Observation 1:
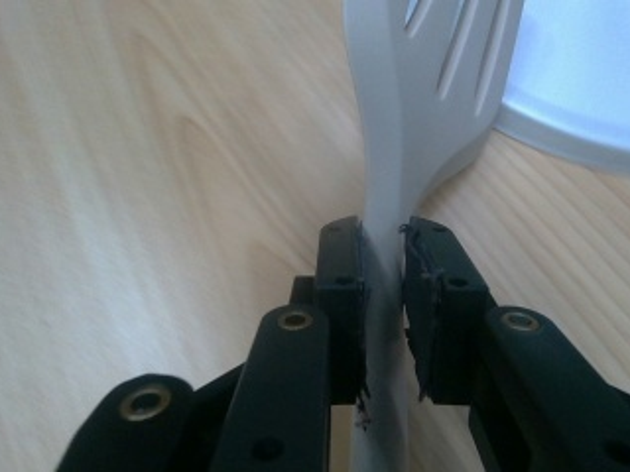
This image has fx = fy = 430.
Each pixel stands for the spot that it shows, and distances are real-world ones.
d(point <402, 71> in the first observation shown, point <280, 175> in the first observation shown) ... 70 millimeters
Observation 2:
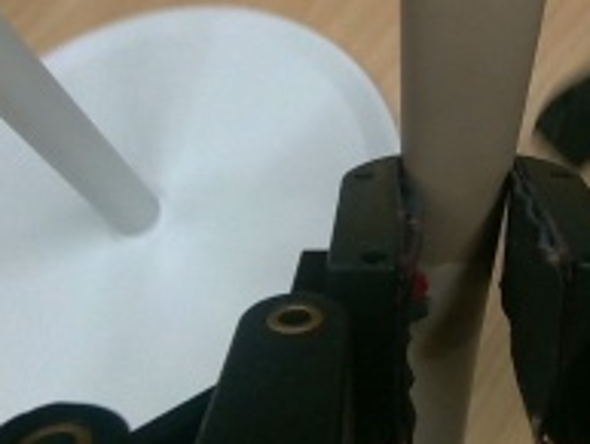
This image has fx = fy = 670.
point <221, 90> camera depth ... 288 millimeters
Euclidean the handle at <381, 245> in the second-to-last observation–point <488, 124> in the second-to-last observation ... 75 millimeters
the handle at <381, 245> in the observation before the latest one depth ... 97 millimeters
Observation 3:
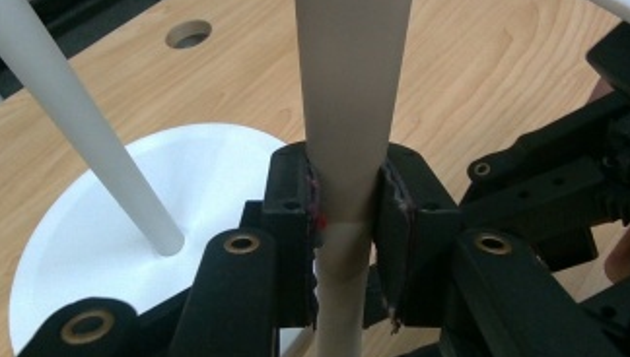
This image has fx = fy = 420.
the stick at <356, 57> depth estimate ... 70 millimeters
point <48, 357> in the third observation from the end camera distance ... 125 millimeters
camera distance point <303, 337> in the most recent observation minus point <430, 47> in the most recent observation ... -134 millimeters
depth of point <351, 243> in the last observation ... 98 millimeters
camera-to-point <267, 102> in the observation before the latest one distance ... 278 millimeters
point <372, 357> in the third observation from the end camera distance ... 92 millimeters
